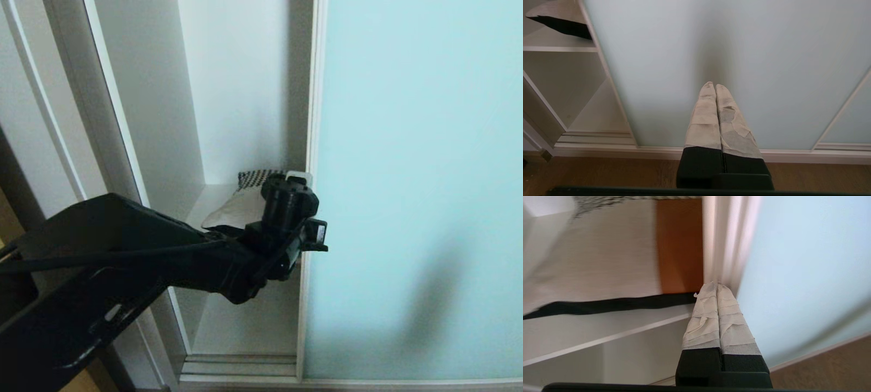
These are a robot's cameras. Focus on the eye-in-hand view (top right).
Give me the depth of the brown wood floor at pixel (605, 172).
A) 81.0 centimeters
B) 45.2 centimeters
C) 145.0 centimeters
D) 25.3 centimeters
A
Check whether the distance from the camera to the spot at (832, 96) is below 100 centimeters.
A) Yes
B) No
A
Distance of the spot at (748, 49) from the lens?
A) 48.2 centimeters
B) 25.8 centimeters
A
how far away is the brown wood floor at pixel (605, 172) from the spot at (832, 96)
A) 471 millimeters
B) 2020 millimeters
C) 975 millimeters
C
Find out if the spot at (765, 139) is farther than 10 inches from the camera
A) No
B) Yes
B
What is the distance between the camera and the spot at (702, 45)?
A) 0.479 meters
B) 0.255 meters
A
